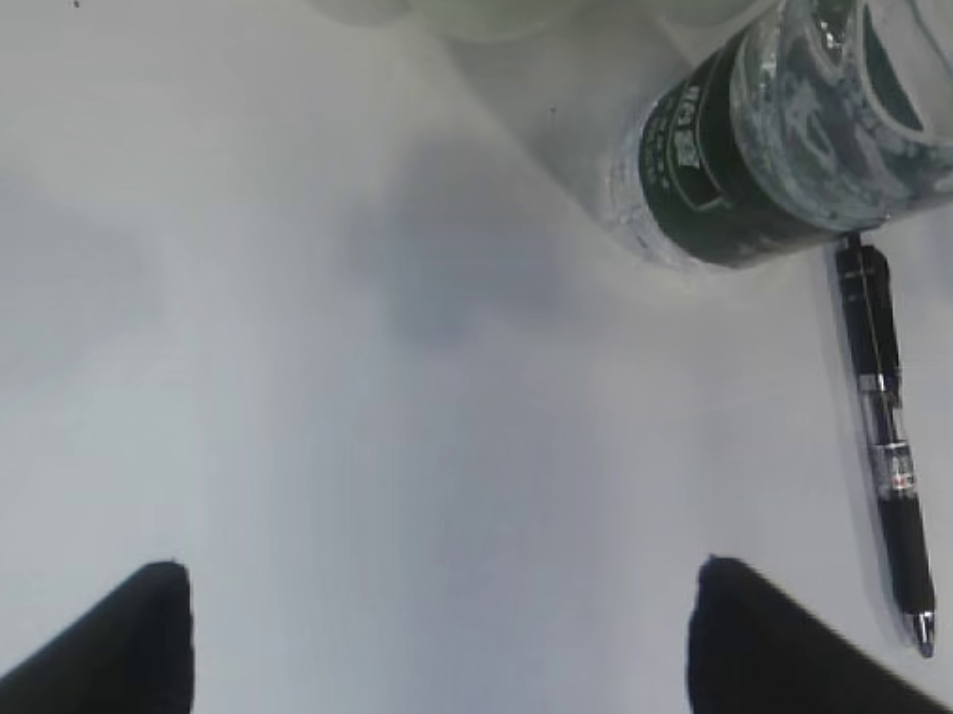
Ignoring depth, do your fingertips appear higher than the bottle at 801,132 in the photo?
No.
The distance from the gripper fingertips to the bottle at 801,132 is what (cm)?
The straight-line distance between the gripper tips and the bottle at 801,132 is 13.4 centimeters.
